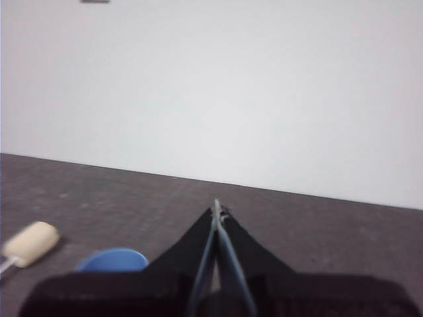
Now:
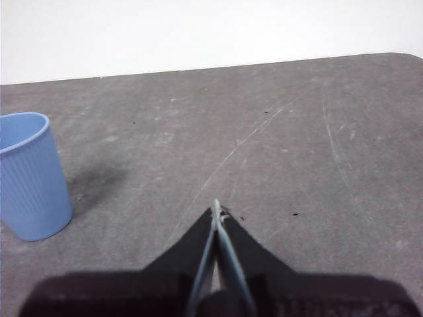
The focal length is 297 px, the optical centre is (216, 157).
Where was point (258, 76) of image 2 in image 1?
[310, 212]
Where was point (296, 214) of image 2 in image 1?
out of view
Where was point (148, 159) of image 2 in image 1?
hidden
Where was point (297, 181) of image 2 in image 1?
out of view
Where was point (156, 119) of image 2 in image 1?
hidden
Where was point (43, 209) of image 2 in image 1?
out of view
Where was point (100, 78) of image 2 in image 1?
[174, 178]
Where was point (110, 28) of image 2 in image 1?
[193, 144]
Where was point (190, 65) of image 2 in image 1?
[251, 183]
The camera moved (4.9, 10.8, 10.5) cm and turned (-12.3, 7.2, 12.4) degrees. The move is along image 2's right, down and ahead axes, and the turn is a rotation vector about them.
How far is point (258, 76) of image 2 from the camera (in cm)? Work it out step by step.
In image 1: (310, 212)
Lens distortion: small
Corrected for the turn = (310, 212) rotated by (12.3, -7.2, -12.4) degrees = (272, 131)
Disparity in y = 131 − 76 = 55 px
Pixels from centre = 131 − 157 = -26 px
Depth = (focal length × move down − pixels from centre × move ahead) / disparity = (297 × 10.8 − (-26) × 10.5) / 55 = (3207.6 − (-273)) / 55 = 3480.6 / 55 = 63.3 cm
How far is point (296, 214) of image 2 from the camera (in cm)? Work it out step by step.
In image 1: out of view, so can't triangulate
Estimated depth ≈ 29.2 cm
